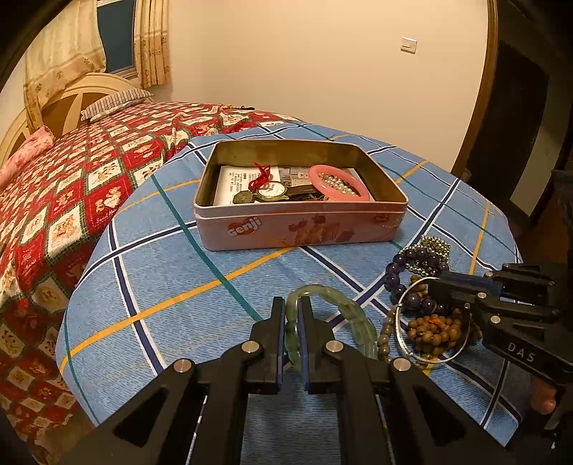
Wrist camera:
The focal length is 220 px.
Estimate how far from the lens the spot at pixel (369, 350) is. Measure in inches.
4.6 inches.

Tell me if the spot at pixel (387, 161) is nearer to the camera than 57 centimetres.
Yes.

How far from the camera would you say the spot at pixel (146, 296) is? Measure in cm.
14.1 centimetres.

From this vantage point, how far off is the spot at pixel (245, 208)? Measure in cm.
16.5 centimetres.

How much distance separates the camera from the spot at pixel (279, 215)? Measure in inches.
6.8 inches.

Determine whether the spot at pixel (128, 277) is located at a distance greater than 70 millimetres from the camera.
Yes.

